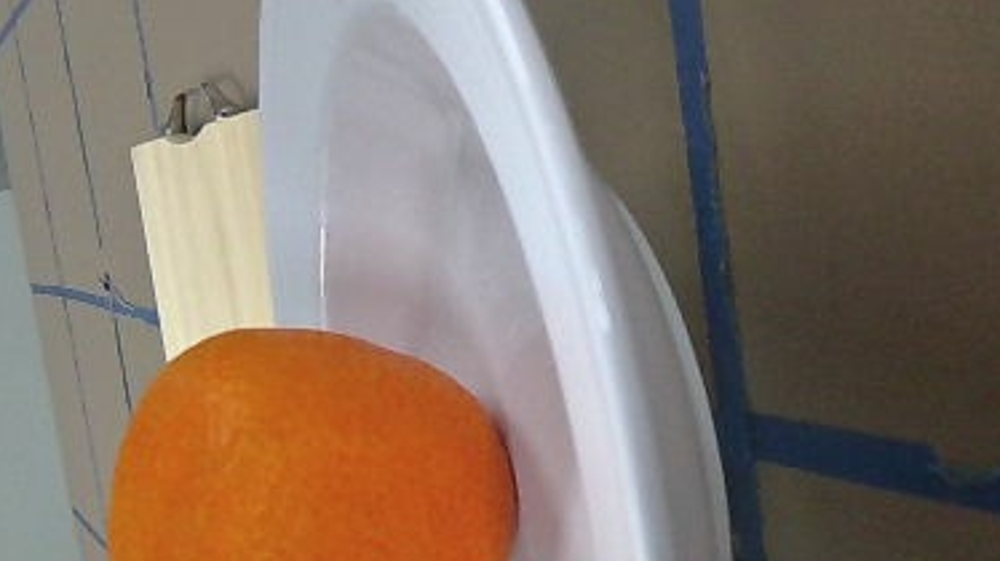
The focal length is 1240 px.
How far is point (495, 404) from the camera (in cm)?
24.9
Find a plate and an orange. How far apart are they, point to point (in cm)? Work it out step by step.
Plate: at (445, 228), depth: about 25.1 cm
Orange: at (314, 484), depth: about 19.7 cm
Gap across the image: about 4.7 cm
Depth gap = 25.1 - 19.7 = 5.4 cm
Total distance = sqrt(gap across the image^2 + depth gap^2) = sqrt(4.7^2 + 5.4^2) = 7.2 cm
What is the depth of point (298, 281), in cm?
29.5
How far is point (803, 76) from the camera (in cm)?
21.8
